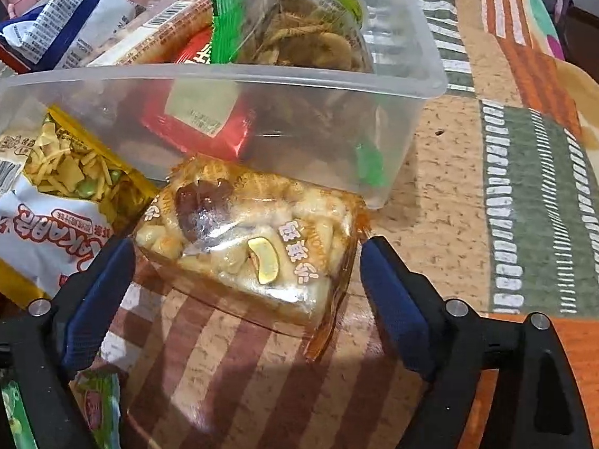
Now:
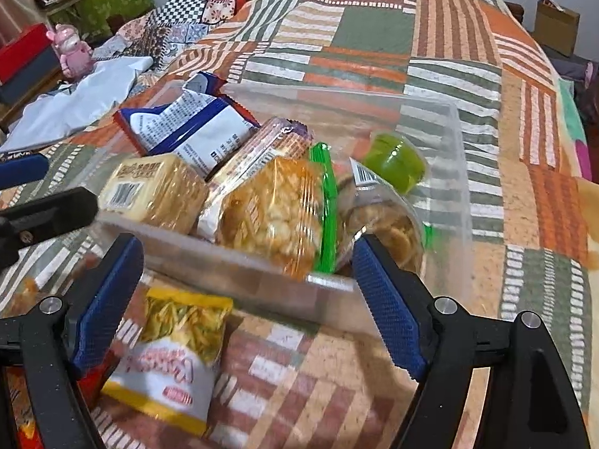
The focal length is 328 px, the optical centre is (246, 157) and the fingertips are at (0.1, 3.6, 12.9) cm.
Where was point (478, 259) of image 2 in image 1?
[446, 112]
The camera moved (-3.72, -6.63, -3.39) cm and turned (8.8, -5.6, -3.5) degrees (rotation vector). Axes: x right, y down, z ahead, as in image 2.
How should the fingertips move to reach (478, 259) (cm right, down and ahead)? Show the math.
In image 1: (446, 112)
Lens distortion: too large to triangulate
Depth by eye ≈ 17.8 cm
Right of the camera ≈ 16.2 cm
Down from the camera ≈ 7.1 cm
From the fingertips = (right, down, depth) - fingertips = (16.2, 7.1, 17.8) - (0.1, 3.6, 12.9) = (16.1, 3.5, 4.9) cm
Would the fingertips close on that exact spot? no
